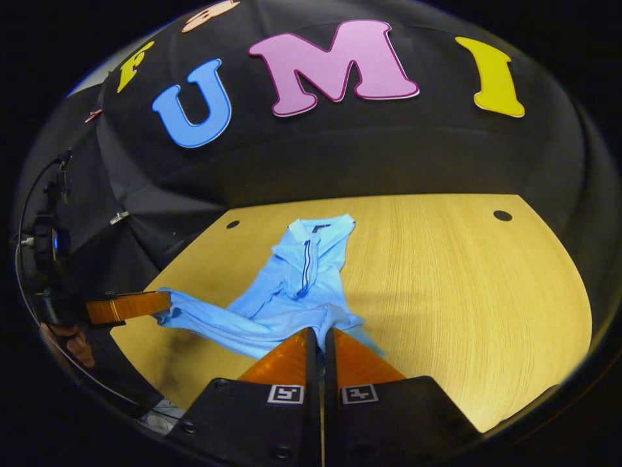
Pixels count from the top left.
> Distance from camera to the surface at (402, 161): does it exceed 70 centimeters?
no
> Tell me how far it is between the surface at (158, 147) and the surface at (286, 167). Use cm.
50.9
> I need the actual distance from the surface at (216, 219) to the surface at (348, 184), not the on-screen one. Use cm.
61.2
